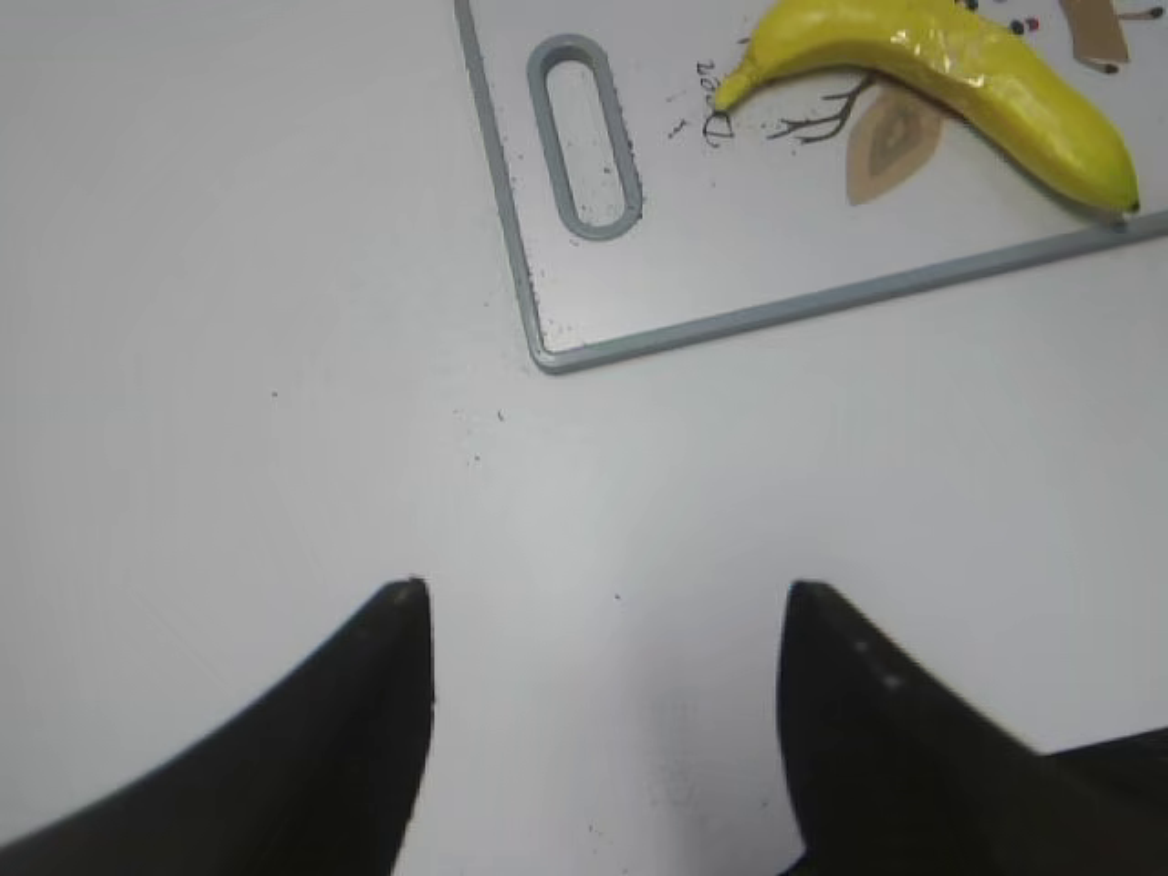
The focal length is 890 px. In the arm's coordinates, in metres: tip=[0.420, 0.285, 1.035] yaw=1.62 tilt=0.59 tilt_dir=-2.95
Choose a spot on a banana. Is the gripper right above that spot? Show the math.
Banana: at (942, 50)
Going straight down, the gripper lands at: (653, 628)
Gap right in the image ~ 0.124 m
Gap up in the image ~ 0.244 m
Image right, in the arm's axes = (cos(yaw), sin(yaw)) = (cos(1.62), sin(1.62)) = (-0.049, 0.999)
Image up, in the arm's axes = (-sin(yaw), cos(yaw)) = (-0.999, -0.049)
Move = gap right * image right + gap up * image up = 0.124 * (-0.049, 0.999) + 0.244 * (-0.999, -0.049) = (-0.250, 0.112) m
New position = tip + move = (0.420, 0.285) + (-0.250, 0.112) = (0.170, 0.397) m
Distance to move = sqrt((-0.250)**2 + 0.112**2) = 0.274 m
Lined up (within 0.02 m)? 0.274 >= 0.02, so no
